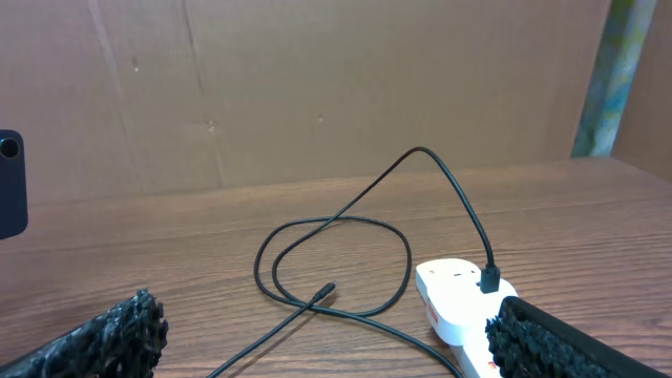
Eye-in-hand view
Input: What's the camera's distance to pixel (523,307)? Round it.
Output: Roughly 8 cm.
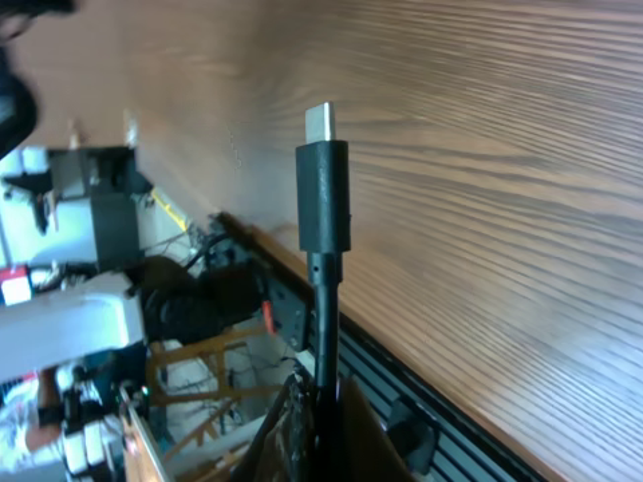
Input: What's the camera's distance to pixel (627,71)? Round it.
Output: Roughly 21 cm.
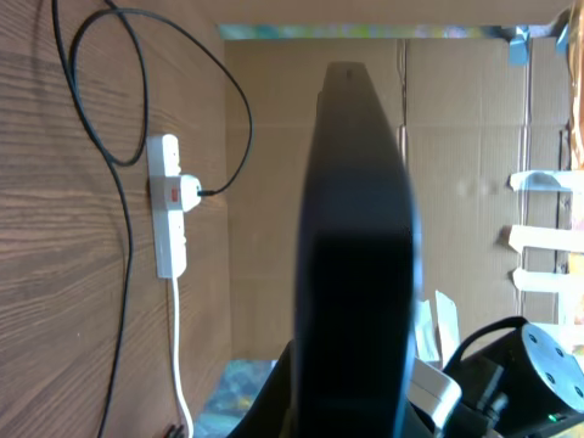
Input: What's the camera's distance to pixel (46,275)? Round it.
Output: Roughly 36 cm.
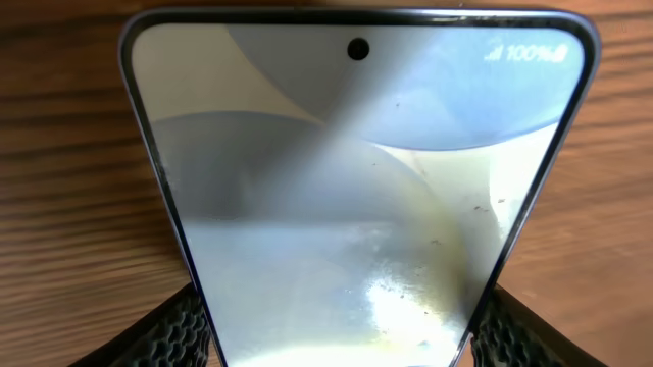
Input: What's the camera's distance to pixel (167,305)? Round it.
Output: Roughly 8 cm.
